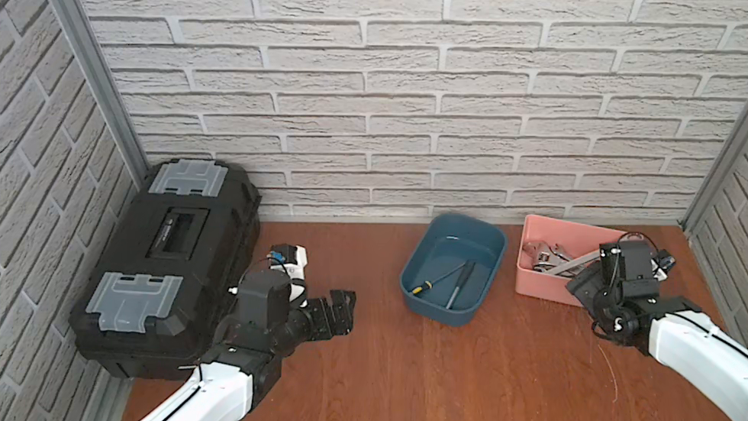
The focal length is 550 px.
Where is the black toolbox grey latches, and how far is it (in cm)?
(155, 301), 86.6 cm
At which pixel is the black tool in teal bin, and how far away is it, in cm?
(461, 267), 114.3 cm
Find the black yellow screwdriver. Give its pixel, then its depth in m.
(423, 285), 1.105 m
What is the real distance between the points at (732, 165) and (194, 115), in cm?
106.7
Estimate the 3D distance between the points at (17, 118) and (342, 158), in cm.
55.5
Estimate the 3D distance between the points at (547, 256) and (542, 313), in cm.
13.3
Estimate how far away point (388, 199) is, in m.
1.231
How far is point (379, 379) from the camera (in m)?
0.989
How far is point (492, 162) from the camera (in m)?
1.155
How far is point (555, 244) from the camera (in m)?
1.163
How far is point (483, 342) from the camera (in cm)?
103.7
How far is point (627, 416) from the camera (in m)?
0.945
